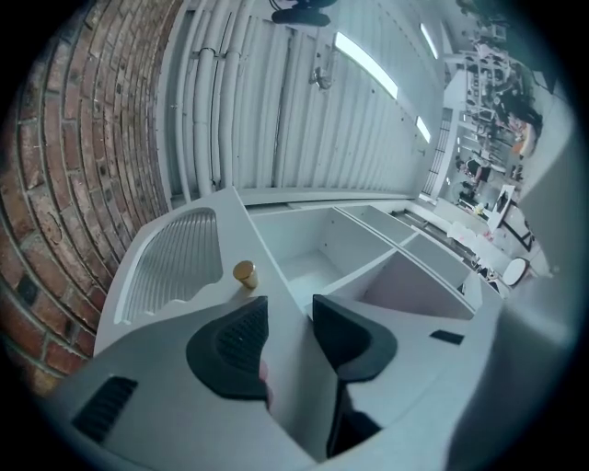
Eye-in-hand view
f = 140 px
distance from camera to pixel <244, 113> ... 0.937 m.
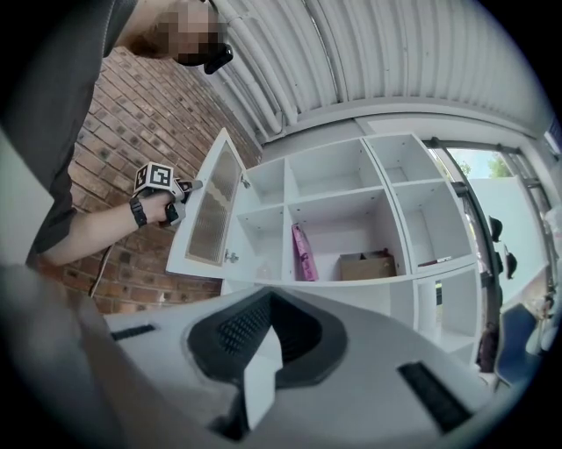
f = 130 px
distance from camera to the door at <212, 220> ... 0.483 m.
